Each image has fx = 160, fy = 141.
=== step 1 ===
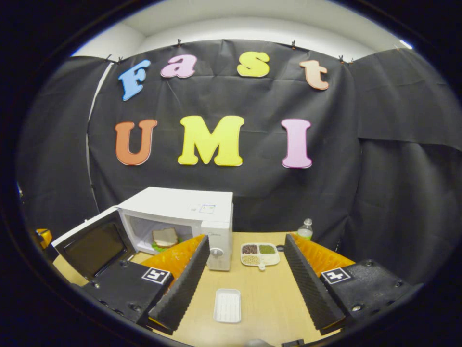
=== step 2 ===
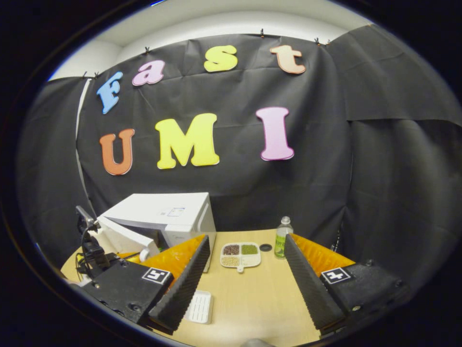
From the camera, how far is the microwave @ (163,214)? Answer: Its depth is about 45.1 centimeters.
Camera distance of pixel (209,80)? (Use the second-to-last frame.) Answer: 74.6 centimeters or so.
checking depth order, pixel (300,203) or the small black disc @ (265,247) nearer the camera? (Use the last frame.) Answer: It's the small black disc @ (265,247).
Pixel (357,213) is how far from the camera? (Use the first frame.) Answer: I'd say 69.0 centimeters.
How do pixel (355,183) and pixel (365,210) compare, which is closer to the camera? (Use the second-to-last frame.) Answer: It's pixel (365,210).
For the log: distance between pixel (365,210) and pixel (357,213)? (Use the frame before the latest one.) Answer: roughly 8.1 centimeters
